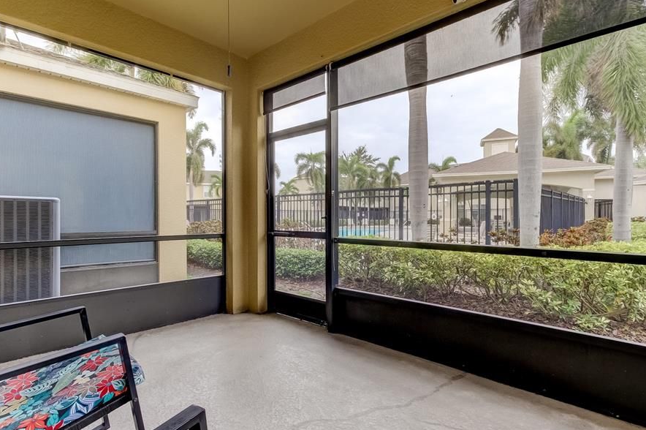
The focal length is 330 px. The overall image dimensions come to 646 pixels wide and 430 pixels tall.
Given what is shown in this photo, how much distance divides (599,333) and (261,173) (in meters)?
3.42

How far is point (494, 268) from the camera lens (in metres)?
2.62

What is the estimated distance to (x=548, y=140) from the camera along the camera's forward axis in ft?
7.65

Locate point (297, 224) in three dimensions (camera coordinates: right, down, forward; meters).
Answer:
(-0.29, 0.11, 3.83)

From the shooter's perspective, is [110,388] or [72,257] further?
[72,257]

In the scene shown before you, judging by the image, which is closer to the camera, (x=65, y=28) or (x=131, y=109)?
(x=65, y=28)

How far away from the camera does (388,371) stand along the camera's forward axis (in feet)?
8.33

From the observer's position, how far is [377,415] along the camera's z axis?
78.5 inches

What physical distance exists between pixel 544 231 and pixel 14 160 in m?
4.30

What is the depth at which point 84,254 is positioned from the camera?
10.3 ft

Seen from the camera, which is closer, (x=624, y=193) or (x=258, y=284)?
(x=624, y=193)

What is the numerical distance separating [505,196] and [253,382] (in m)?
2.34

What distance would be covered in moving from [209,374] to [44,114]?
2.76 m

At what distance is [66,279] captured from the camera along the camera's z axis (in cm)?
303

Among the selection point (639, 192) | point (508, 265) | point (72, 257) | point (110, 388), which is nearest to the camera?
point (110, 388)

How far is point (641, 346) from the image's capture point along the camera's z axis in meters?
1.91

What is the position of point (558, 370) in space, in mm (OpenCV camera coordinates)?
(1554, 1023, 2167)

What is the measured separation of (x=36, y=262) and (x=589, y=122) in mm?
4471

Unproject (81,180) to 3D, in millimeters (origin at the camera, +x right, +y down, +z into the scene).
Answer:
(-2334, -330, 3157)

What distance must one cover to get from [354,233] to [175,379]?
1975 mm

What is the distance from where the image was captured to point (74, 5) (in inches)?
109

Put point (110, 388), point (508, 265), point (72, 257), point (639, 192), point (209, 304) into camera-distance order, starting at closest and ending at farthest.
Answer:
point (110, 388), point (639, 192), point (508, 265), point (72, 257), point (209, 304)

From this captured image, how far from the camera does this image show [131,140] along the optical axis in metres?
3.49
